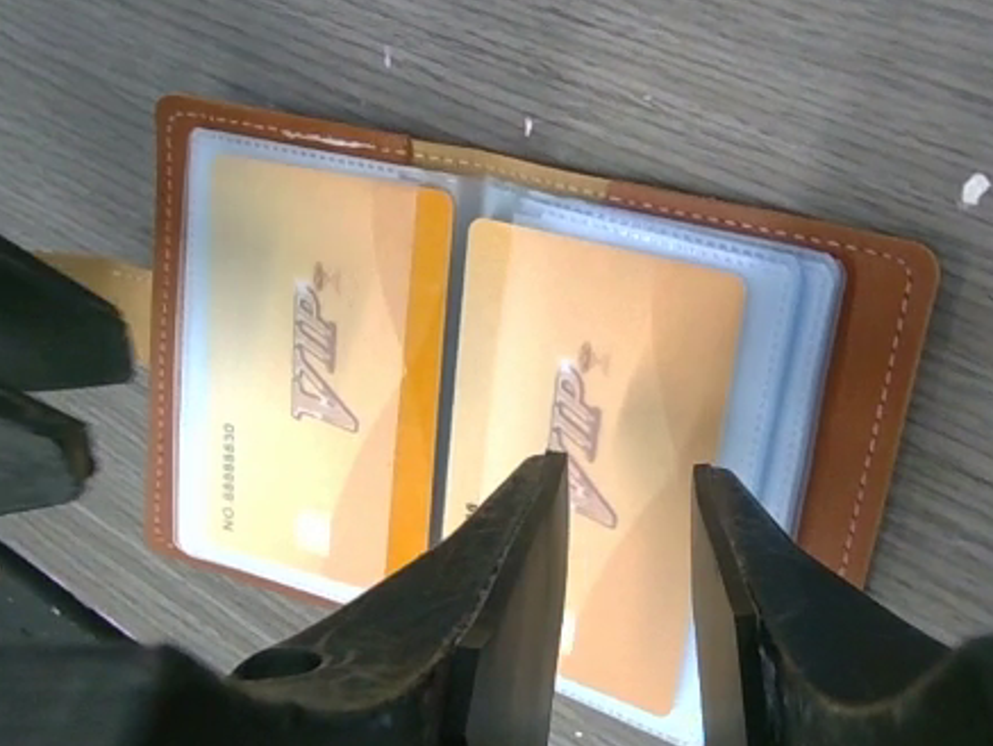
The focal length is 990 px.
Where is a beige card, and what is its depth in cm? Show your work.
Location: (316, 278)
Edges: (293, 582), (324, 172)
Size in pixels = √((324 − 293)² + (582 − 172)²) = 411 px
Actual size ≈ 8.8 cm
Depth = focal length × actual size / size in pixels = 990 × 8.8 / 411 = 21.2 cm
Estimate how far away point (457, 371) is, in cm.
18.7
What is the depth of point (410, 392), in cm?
19.2
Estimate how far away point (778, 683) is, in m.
0.069
